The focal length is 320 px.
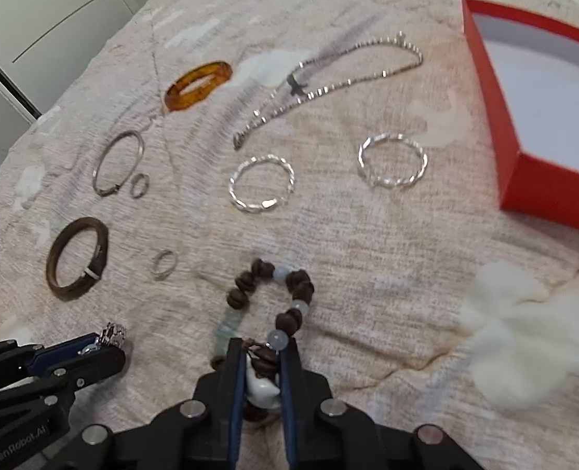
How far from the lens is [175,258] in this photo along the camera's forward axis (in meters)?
0.183

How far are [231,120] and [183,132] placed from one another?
0.046m

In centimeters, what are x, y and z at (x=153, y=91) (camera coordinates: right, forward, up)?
(-15.1, 31.8, 16.9)

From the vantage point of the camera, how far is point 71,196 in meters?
0.265

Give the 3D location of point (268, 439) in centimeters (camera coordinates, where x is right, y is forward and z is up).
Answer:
(-0.8, 11.5, -8.6)

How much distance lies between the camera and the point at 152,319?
16.8cm

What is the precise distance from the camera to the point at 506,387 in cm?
8.9

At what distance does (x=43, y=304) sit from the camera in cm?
20.6

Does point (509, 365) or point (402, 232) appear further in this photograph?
point (402, 232)

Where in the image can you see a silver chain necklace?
(330,80)

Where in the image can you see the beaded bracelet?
(267, 298)

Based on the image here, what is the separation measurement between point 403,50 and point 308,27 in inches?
4.85

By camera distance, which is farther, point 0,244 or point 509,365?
point 0,244

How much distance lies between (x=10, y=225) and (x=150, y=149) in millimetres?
263

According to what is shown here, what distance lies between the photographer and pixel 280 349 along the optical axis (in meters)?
0.106

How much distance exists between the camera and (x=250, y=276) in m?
0.146

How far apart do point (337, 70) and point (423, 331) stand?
19.8 centimetres

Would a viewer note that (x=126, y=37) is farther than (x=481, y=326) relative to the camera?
Yes

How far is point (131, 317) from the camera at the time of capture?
6.92 inches
